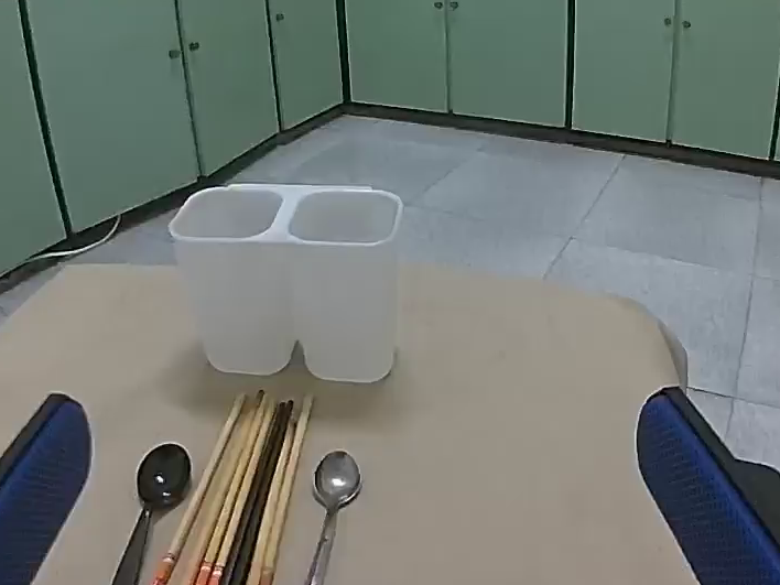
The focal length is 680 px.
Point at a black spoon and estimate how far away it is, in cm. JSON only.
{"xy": [165, 468], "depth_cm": 38.1}
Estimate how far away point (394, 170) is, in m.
2.229
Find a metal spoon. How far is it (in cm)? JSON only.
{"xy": [337, 473], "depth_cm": 38.9}
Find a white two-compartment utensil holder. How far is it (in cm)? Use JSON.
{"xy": [282, 264], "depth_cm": 43.6}
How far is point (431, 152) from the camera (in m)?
2.356
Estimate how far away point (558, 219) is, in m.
1.810
